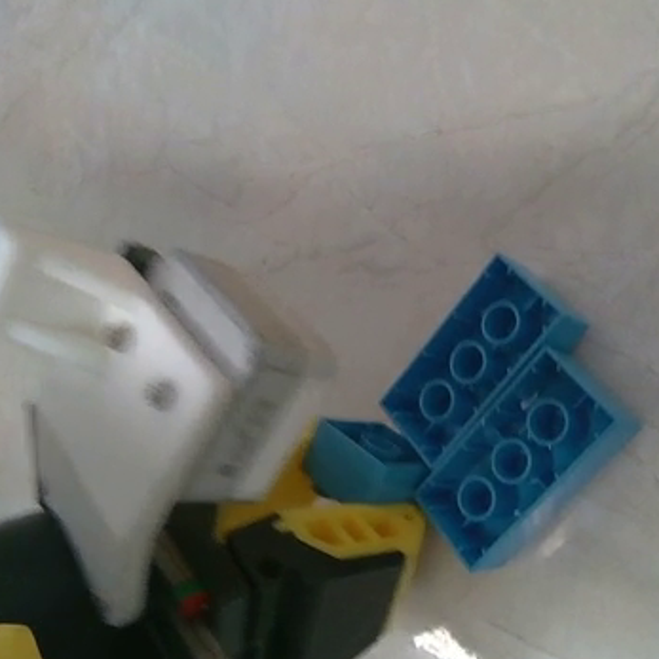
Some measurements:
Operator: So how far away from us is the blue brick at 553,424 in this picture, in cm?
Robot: Close to 22 cm.
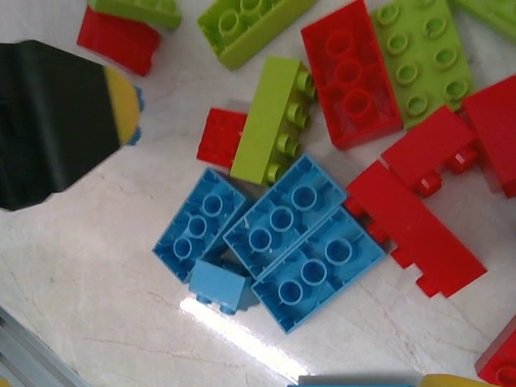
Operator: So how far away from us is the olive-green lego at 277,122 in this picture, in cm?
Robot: Close to 20 cm.
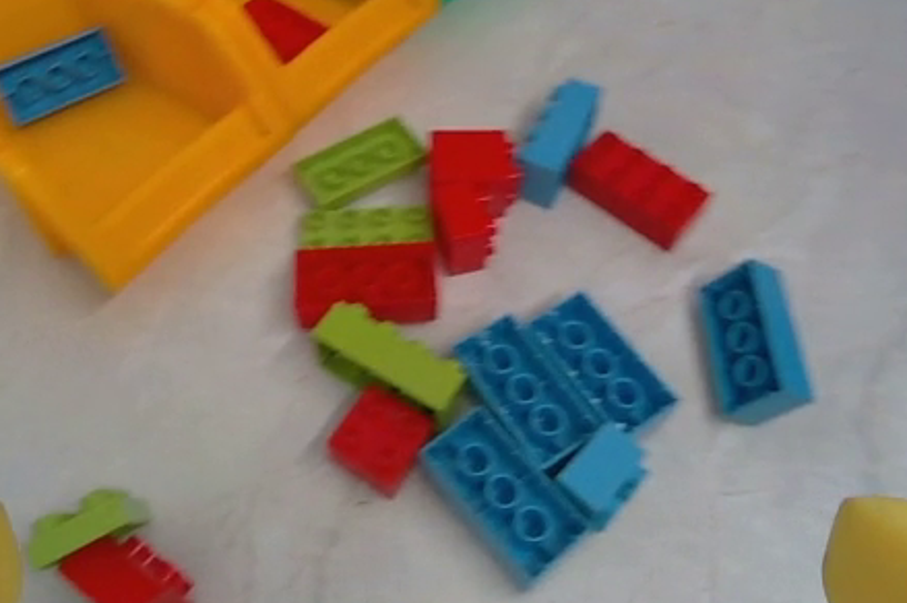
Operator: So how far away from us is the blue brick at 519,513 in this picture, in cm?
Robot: Close to 30 cm.
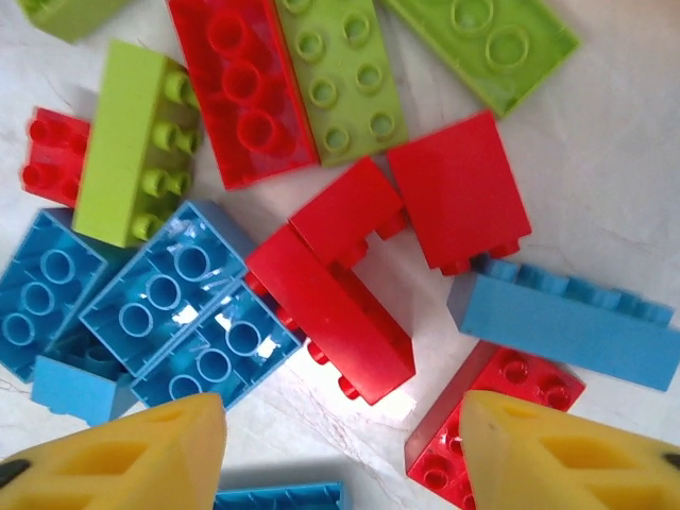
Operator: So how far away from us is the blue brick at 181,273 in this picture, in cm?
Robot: Close to 15 cm.
